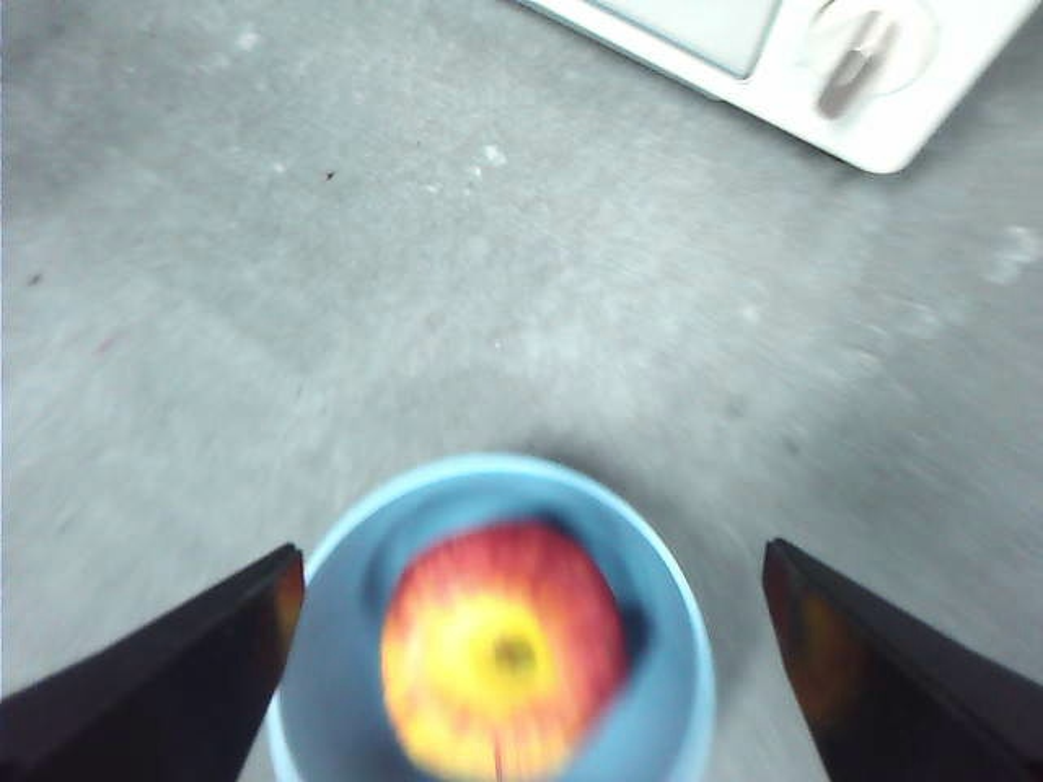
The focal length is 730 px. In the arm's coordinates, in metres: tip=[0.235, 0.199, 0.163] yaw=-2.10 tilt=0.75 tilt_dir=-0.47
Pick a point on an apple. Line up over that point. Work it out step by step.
Apple: pixel (501, 658)
Spot straight below the gripper: (551, 607)
Error right in the image ~ -0.014 m
Error up in the image ~ -0.013 m
Image right, in the arm's axes = (cos(yaw), sin(yaw)) = (cos(-2.10), sin(-2.10)) = (-0.505, -0.863)
Image up, in the arm's axes = (-sin(yaw), cos(yaw)) = (0.863, -0.505)
Move = error right * image right + error up * image up = -0.014 * (-0.505, -0.863) + (-0.013) * (0.863, -0.505) = (-0.004, 0.019) m
Goal = tip + move = (0.235, 0.199) + (-0.004, 0.019) = (0.231, 0.218) m
Length of the move = sqrt((-0.004)**2 + 0.019**2) = 0.019 m
Lined up before moving (within 0.02 m)? 0.019 < 0.02, so yes
